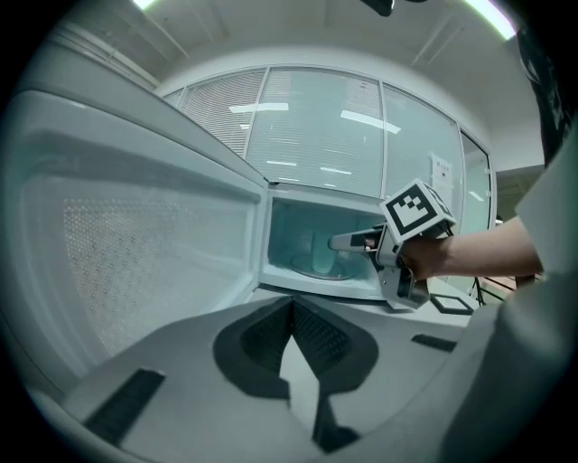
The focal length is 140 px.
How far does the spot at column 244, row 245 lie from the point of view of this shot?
0.233m
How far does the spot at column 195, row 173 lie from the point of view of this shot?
0.094m
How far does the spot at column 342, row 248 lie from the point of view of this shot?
0.223m
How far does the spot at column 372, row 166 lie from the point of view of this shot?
0.881m
